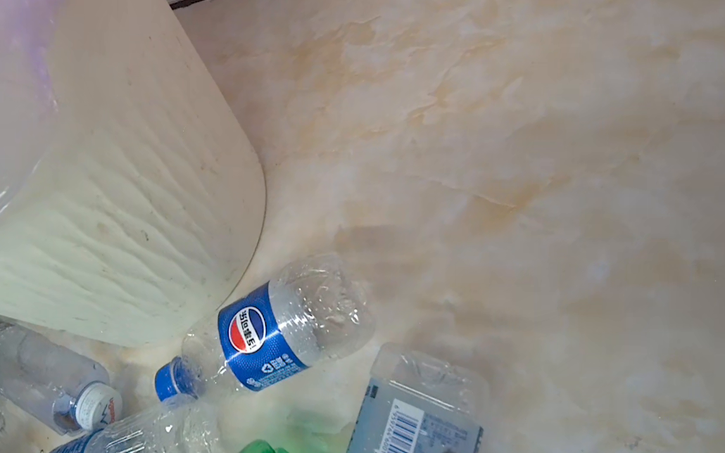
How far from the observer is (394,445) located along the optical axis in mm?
249

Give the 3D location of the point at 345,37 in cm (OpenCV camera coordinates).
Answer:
(-1.9, -16.1, 44.2)

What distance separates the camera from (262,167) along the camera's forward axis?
40.8 cm

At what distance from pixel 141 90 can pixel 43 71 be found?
0.248 feet

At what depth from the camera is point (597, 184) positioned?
13.44 inches

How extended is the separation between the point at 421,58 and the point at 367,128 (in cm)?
6.9

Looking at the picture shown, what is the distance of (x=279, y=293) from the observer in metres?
0.289

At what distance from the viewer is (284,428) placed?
12.58 inches

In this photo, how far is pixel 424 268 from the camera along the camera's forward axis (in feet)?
1.124

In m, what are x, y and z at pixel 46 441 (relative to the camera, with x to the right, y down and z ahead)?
(-0.268, 0.175, 0.352)

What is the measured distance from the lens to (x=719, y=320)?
0.301 metres

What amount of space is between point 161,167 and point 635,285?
0.879 ft

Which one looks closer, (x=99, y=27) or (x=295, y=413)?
(x=99, y=27)

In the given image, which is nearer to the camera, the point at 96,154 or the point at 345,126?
the point at 96,154

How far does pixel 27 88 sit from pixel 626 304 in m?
0.315

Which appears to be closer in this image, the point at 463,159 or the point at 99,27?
the point at 99,27

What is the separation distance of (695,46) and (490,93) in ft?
0.366

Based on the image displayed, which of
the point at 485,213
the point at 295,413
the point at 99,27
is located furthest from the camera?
the point at 485,213

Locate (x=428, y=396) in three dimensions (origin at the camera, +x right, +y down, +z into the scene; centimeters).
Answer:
(2.8, 7.8, 25.6)

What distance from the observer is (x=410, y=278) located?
1.120ft

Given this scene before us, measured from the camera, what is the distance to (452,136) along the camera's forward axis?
1.236 ft

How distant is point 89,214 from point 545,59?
1.071ft

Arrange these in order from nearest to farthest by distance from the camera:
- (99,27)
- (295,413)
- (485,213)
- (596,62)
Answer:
1. (99,27)
2. (295,413)
3. (485,213)
4. (596,62)
